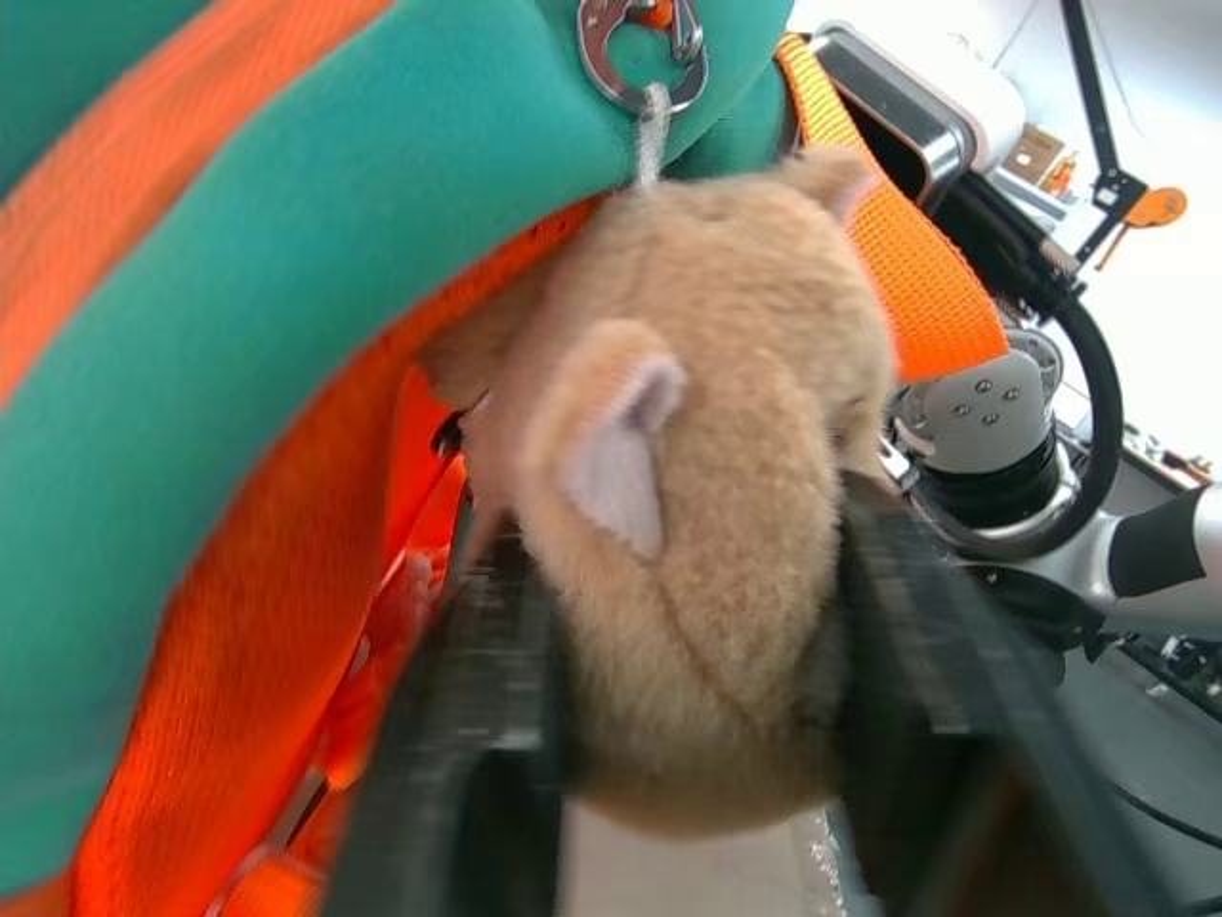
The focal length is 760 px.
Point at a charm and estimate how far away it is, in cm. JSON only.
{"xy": [707, 518], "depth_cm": 6.6}
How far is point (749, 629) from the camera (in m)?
0.065
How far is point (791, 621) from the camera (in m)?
0.065
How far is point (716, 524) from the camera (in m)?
0.065
